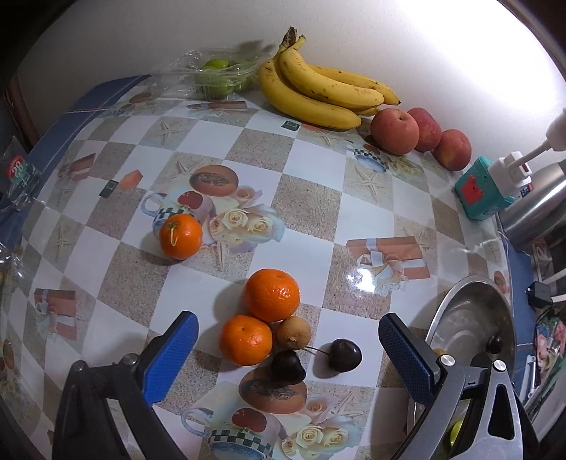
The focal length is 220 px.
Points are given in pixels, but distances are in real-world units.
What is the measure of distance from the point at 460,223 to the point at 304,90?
0.29 metres

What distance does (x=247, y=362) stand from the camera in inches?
5.02

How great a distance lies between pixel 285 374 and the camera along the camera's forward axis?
134 millimetres

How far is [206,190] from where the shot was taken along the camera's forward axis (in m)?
0.20

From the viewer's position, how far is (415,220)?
0.23 meters

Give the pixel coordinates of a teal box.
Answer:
(483,193)

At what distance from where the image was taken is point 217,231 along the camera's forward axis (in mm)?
186

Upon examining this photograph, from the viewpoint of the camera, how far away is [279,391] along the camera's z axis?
5.60 inches

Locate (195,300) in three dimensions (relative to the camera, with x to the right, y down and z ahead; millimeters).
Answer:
(-74, 41, 161)

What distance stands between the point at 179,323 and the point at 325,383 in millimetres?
125

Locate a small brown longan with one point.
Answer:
(294, 333)

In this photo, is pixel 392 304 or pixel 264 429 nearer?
pixel 264 429

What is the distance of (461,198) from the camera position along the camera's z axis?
0.27 metres

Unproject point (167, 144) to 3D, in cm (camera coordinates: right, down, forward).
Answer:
(-14.8, -13.0, 21.7)

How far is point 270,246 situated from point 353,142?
0.20 m

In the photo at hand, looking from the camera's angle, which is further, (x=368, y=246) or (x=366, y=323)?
(x=368, y=246)

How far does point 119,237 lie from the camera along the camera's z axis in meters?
0.17

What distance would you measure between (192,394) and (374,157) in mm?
330

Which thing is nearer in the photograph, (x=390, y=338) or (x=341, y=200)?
(x=390, y=338)
